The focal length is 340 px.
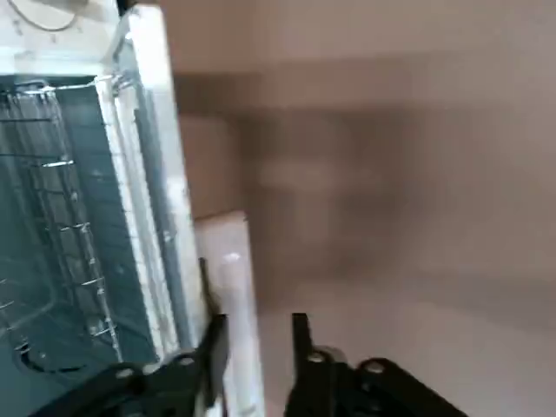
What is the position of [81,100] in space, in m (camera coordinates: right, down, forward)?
(-0.139, -0.077, 0.234)

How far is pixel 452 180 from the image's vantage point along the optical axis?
0.186 m

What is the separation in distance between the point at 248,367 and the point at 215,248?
0.062 metres

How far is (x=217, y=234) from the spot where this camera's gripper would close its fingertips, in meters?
0.049

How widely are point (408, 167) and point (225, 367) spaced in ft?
0.474

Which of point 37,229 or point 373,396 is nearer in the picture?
point 373,396

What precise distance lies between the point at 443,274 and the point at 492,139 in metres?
0.083

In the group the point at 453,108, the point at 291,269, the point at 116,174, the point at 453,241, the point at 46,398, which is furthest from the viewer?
the point at 46,398

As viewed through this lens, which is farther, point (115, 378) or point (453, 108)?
point (453, 108)

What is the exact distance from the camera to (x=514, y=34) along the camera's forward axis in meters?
0.154

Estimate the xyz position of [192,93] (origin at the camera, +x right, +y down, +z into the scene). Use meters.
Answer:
(-0.065, -0.088, 0.253)

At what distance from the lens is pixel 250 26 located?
0.702 feet

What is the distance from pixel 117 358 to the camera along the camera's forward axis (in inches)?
11.91

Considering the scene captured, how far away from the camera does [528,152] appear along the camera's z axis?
16.5 cm

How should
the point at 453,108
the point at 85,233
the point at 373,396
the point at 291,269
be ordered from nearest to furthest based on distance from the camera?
the point at 373,396, the point at 453,108, the point at 291,269, the point at 85,233

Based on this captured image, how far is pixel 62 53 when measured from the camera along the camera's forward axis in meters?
0.206

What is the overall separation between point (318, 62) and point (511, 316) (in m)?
0.186

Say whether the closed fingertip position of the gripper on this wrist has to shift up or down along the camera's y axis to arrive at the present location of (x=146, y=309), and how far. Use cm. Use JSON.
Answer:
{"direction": "down", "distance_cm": 2.1}

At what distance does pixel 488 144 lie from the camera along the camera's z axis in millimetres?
172

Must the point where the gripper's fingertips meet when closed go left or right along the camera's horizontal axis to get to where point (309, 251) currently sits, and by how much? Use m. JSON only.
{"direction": "right", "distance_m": 0.031}

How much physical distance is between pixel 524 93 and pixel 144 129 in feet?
0.560

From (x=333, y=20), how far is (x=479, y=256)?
0.519ft

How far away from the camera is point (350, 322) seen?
0.816 ft

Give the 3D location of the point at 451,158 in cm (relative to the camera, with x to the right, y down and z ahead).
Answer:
(9.4, -2.8, 18.2)

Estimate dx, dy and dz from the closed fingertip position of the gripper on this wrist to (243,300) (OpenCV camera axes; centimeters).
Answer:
(-0.8, -1.3, 0.1)

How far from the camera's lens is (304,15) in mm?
196

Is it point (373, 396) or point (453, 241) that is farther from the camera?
point (453, 241)
